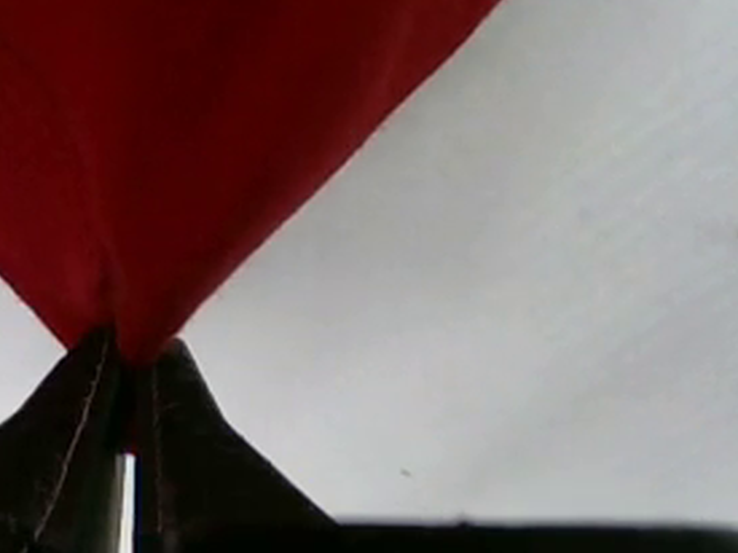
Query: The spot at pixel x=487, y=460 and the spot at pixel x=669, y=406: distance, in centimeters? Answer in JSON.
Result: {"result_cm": 3.3}
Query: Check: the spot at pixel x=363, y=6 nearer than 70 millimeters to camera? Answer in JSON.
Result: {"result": false}
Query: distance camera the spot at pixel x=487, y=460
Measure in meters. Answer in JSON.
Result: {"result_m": 0.203}
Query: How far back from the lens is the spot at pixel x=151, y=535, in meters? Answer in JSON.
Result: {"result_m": 0.078}
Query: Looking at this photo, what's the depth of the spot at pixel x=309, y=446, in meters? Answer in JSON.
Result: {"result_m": 0.201}
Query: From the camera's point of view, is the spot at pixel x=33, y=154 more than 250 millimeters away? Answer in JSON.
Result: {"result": false}
